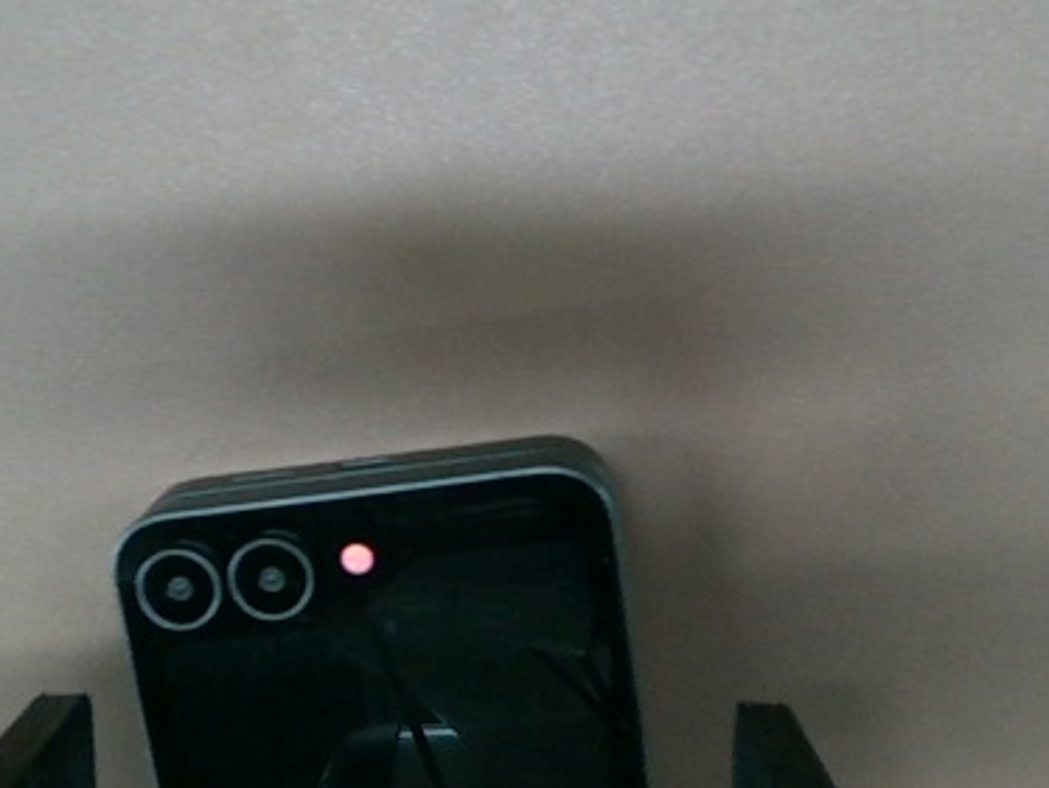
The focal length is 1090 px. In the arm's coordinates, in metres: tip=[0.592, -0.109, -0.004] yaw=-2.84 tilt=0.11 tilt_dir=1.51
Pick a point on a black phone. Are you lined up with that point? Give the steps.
Black phone: pixel (394, 710)
Spot straight below the gripper: (417, 725)
Offset right in the picture ≈ -0.002 m
Offset up in the picture ≈ 0.010 m
Picture right, in the arm's axes = (cos(yaw), sin(yaw)) = (cos(-2.84), sin(-2.84)) = (-0.955, -0.297)
Picture up, in the arm's axes = (-sin(yaw), cos(yaw)) = (0.297, -0.955)
Move = offset right × picture right + offset up × picture up = -0.002 × (-0.955, -0.297) + 0.010 × (0.297, -0.955) = (0.005, -0.009) m
Target = tip + move = (0.592, -0.109) + (0.005, -0.009) = (0.597, -0.118) m
Length of the move = √(0.005² + (-0.009)²) = 0.010 m
Lined up (within 0.02 m)? 0.010 < 0.02, so yes
